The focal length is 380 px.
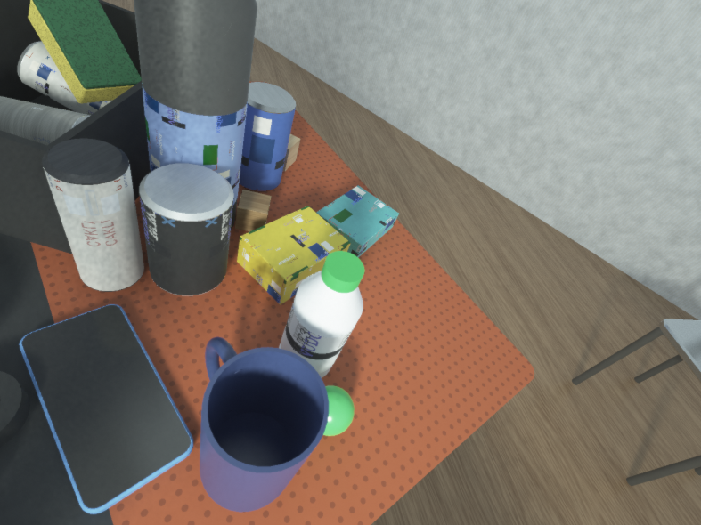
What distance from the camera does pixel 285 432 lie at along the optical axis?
314mm

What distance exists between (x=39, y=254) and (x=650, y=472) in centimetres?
179.5

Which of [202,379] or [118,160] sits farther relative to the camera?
[202,379]

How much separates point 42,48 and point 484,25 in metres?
2.315

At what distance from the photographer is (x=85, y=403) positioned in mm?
282

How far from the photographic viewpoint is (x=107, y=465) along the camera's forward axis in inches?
10.28

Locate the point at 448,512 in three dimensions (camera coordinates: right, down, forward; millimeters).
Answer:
(293, 746, 1127)

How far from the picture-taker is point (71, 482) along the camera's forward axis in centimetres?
25.1

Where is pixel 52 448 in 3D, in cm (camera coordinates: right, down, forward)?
(-21.0, 13.1, 26.5)

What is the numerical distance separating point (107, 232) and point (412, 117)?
260.8cm

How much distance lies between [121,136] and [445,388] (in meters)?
0.413

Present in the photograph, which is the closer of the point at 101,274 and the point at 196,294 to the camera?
the point at 101,274

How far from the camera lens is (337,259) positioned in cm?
27.7

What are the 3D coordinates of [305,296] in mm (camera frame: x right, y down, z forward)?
(-34, 26, 288)

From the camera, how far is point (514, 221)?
236.0 centimetres

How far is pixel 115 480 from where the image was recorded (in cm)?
25.7

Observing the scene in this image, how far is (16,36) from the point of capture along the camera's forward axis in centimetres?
44.3

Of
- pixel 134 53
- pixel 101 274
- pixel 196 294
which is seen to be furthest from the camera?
pixel 134 53

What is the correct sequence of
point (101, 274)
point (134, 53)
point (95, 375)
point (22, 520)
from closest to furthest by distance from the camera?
point (22, 520), point (95, 375), point (101, 274), point (134, 53)

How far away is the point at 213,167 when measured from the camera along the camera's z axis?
35.7 cm

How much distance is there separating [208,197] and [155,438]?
7.54 inches

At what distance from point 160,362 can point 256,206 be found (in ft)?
0.644

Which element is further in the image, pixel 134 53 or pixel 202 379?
pixel 134 53
